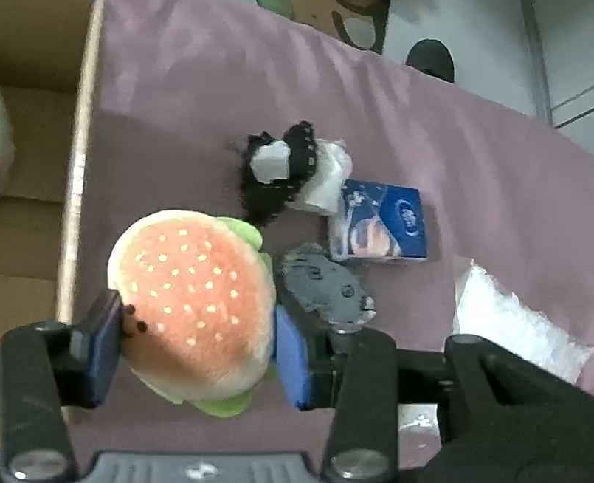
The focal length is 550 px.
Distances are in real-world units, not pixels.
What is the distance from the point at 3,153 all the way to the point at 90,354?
16.0cm

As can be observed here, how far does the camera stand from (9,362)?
83mm

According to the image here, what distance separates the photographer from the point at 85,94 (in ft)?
0.638

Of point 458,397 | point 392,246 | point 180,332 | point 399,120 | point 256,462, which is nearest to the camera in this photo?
point 256,462

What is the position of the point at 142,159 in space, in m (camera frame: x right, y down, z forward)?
(-0.086, -0.045, 0.296)

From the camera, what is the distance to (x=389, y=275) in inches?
13.98

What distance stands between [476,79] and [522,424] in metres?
1.176

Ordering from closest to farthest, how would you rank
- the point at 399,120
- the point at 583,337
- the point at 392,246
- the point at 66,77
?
the point at 66,77
the point at 392,246
the point at 399,120
the point at 583,337

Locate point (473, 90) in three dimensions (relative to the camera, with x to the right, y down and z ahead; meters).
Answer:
(0.388, -0.309, 1.111)

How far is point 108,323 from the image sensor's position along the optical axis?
0.114 meters

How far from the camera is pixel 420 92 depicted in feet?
1.330

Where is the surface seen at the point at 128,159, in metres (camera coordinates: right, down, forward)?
(-0.093, -0.045, 0.292)

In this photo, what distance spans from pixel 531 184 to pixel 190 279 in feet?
1.273

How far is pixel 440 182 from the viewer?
39.2 centimetres

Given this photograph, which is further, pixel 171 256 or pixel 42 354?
pixel 171 256

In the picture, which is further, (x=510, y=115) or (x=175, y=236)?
(x=510, y=115)

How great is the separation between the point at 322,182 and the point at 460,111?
179 millimetres

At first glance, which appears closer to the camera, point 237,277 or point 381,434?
point 381,434

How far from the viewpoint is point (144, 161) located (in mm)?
297

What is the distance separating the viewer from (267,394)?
298 millimetres

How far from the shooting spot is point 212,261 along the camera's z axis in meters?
0.134

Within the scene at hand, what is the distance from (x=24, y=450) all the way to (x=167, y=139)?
0.861ft

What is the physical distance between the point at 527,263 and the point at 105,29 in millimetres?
353
